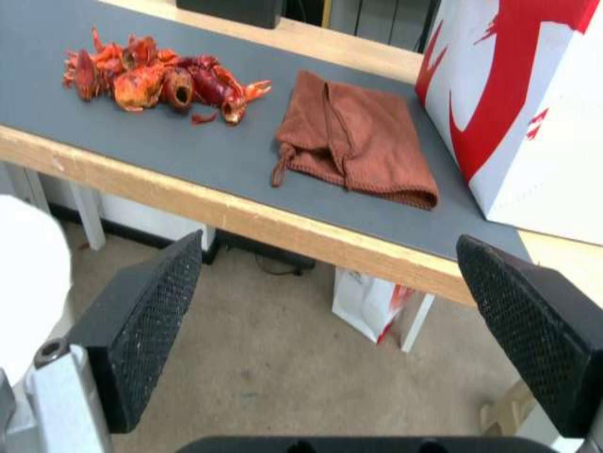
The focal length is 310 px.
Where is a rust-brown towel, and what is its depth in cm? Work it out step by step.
Position in the image: (344, 134)
Endpoints: (280, 127), (419, 148)
Size in pixels = √((419 − 280)² + (148 − 127)²) = 141 px
Actual size ≈ 16.0 cm
Distance from the camera = focal length × actual size ÷ size in pixels = 310 × 16.0 ÷ 141 = 35.2 cm
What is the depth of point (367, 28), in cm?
246.3
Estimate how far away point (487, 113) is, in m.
0.303
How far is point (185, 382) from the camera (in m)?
0.933
